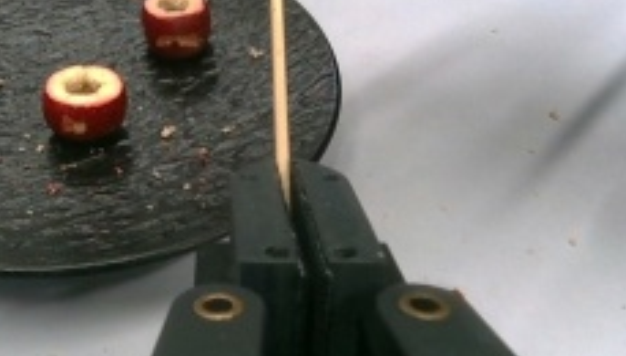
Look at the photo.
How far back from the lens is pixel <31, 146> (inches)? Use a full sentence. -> Pixel <31, 146> lies at roughly 7.7 in from the camera.
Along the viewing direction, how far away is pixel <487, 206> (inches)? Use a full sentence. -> The estimated depth of pixel <487, 206> from the camera is 9.3 in.
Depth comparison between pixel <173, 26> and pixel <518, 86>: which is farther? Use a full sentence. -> Between pixel <173, 26> and pixel <518, 86>, the greater distance from the camera belongs to pixel <518, 86>.
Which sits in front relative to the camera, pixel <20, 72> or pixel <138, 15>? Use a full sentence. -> Comparing pixel <20, 72> and pixel <138, 15>, the smaller distance from the camera belongs to pixel <20, 72>.
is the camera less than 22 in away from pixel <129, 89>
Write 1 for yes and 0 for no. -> 1
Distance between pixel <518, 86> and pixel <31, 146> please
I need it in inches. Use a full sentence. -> Measured in 3D, the distance from pixel <518, 86> to pixel <31, 146> is 8.7 in.
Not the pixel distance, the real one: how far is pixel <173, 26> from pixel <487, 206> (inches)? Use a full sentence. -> The Euclidean distance from pixel <173, 26> to pixel <487, 206> measures 5.6 in.
